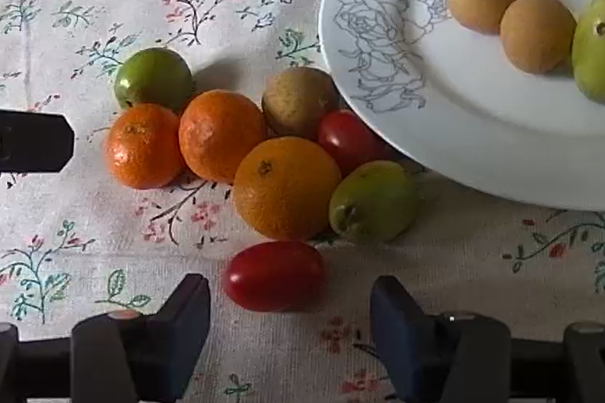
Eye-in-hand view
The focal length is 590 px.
Turn the image a quarter turn anticlockwise: which of the brown fruit at 535,29 or the red cherry tomato at 345,137 is then nearer the left-hand edge?
Answer:
the brown fruit
Was the camera aimed too far right to have the brown fruit at 535,29 centred?
Answer:
no
If a waterline drawn on the image rose steadily from its bottom edge, which of the green fruit at 376,202 or the brown fruit at 535,29 would it reach last?
Answer:
the brown fruit
Sliding the red cherry tomato at 345,137 away from the brown fruit at 535,29? Push it right or left, as the camera sees it?
Answer:
left
To slide the white plate at 438,87 toward the centre of the photo, which side of it should you push on, left or right?
Answer:
right
